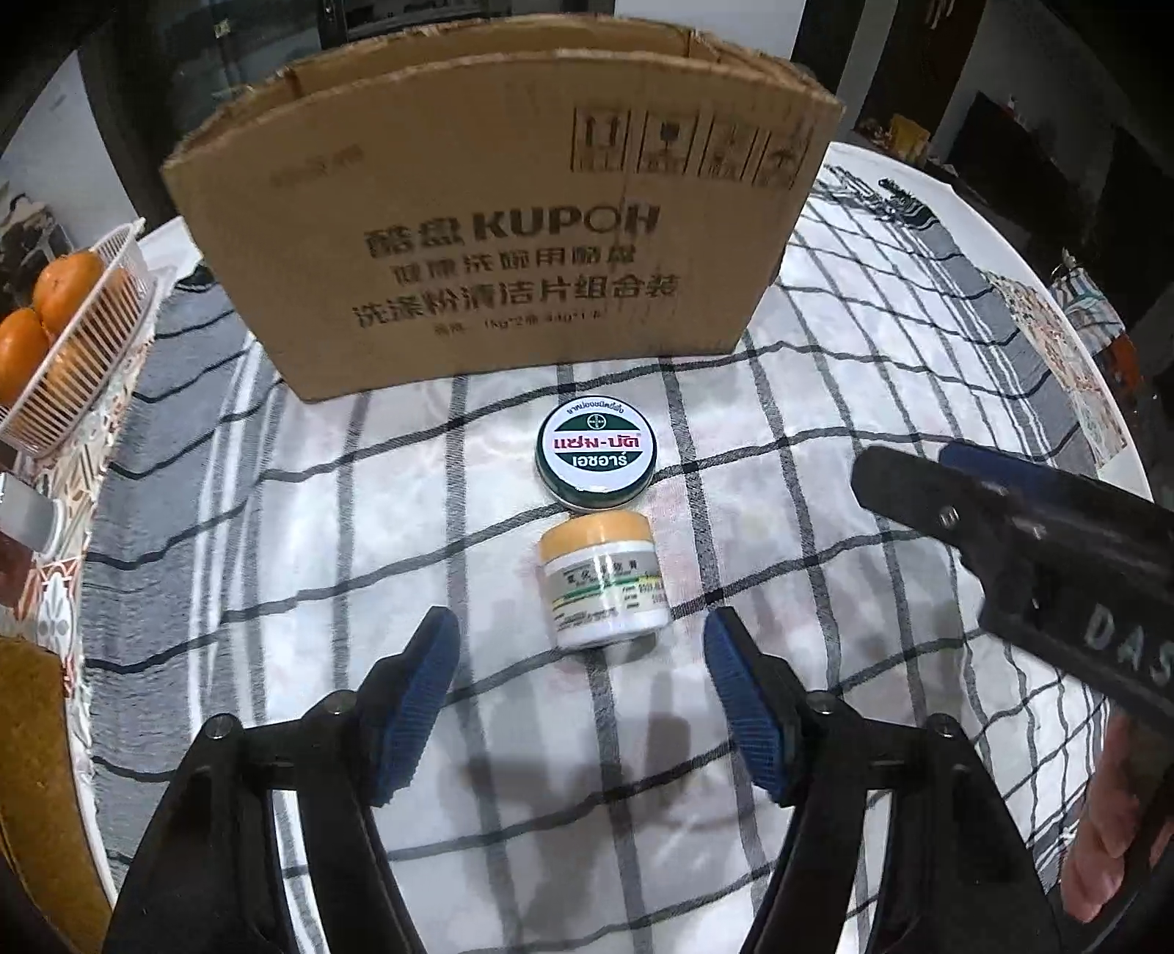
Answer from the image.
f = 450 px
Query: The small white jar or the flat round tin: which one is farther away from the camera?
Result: the flat round tin
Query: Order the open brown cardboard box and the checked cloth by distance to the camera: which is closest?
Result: the open brown cardboard box
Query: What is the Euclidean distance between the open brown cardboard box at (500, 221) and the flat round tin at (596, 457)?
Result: about 10 centimeters
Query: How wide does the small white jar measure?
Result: about 4 centimeters
